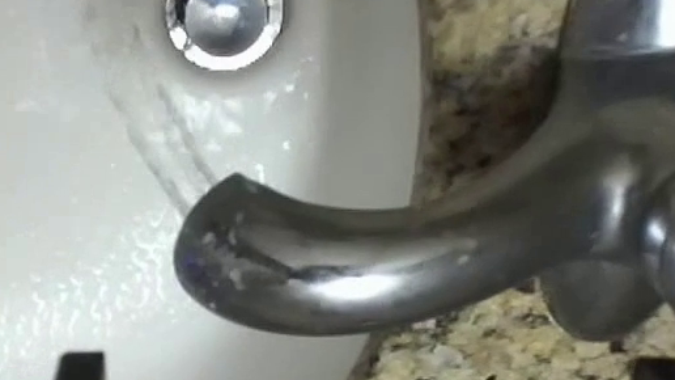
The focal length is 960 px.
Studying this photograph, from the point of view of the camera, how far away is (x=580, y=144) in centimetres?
26.3

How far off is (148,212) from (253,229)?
22.8 centimetres

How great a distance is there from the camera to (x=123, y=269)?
1.487 ft

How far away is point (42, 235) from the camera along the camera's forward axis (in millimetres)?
440

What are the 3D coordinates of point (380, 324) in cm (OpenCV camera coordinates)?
(1.0, 3.3, 23.9)

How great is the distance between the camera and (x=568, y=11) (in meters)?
0.294

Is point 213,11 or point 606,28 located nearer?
point 606,28

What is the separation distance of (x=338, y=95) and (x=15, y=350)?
19.6 centimetres

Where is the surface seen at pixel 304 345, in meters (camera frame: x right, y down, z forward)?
(-0.014, 0.064, 0.393)

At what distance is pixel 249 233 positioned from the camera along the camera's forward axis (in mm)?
234

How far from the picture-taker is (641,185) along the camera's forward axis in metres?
0.256

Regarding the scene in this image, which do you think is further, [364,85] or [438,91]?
[364,85]

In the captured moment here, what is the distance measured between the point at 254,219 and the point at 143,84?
0.723ft

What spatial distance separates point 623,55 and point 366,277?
0.344ft

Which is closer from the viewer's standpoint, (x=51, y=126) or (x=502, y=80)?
(x=502, y=80)

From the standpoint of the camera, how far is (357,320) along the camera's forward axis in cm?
23.7

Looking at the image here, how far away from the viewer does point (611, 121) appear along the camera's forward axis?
270 mm

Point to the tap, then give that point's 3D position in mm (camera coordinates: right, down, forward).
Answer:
(574, 195), at (59, 2, 255)
